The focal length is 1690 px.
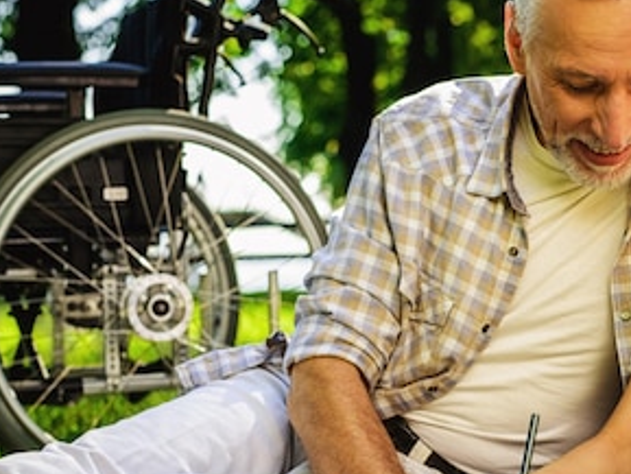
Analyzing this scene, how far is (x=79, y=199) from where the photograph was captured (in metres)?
4.46

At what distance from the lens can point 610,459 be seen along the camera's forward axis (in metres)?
2.82

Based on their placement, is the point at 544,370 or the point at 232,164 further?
the point at 232,164

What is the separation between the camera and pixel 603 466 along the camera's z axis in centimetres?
280

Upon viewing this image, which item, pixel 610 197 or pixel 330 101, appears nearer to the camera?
pixel 610 197

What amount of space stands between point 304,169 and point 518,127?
2677cm

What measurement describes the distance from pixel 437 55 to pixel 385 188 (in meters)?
17.5

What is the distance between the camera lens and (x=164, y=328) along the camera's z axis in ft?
14.9

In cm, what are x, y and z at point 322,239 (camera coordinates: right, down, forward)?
(2, 1, 453)

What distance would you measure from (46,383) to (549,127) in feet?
6.34

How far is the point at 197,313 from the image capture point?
481 cm

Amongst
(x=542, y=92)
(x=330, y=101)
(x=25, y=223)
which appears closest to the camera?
(x=542, y=92)

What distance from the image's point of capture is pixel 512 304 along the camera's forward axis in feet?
10.3

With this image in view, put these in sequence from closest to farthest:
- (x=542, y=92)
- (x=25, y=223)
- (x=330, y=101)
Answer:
1. (x=542, y=92)
2. (x=25, y=223)
3. (x=330, y=101)

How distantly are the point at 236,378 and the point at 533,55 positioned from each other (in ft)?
3.07

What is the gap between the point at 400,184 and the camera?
3229 mm

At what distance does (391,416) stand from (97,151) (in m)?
1.54

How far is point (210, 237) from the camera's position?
4.99 metres

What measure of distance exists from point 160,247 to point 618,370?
70.7 inches

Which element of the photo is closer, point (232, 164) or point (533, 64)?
point (533, 64)

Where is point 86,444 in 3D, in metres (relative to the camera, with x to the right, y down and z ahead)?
(-0.42, 0.38, 3.15)

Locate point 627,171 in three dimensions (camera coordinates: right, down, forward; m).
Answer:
(0.55, -0.12, 2.97)

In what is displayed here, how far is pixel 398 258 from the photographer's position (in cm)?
321
